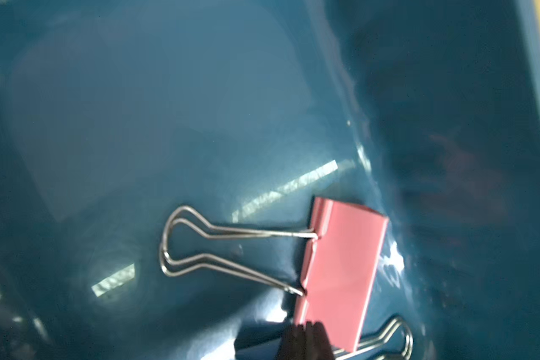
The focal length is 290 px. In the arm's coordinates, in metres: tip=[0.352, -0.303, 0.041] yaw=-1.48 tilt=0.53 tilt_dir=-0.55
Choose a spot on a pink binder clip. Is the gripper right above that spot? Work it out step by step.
Pink binder clip: pixel (340, 272)
Going straight down, the gripper lands at: (289, 305)
Gap right in the picture ≈ 0.017 m
Gap up in the picture ≈ 0.014 m
Picture right, in the arm's axes = (cos(yaw), sin(yaw)) = (cos(-1.48), sin(-1.48)) = (0.091, -0.996)
Picture up, in the arm's axes = (-sin(yaw), cos(yaw)) = (0.996, 0.091)
Move = gap right × picture right + gap up × picture up = 0.017 × (0.091, -0.996) + 0.014 × (0.996, 0.091) = (0.015, -0.016) m
New position = tip + move = (0.352, -0.303) + (0.015, -0.016) = (0.367, -0.319) m
Length of the move = √(0.015² + (-0.016)²) = 0.022 m
Lined up (within 0.02 m)? 0.022 ≥ 0.02, so no
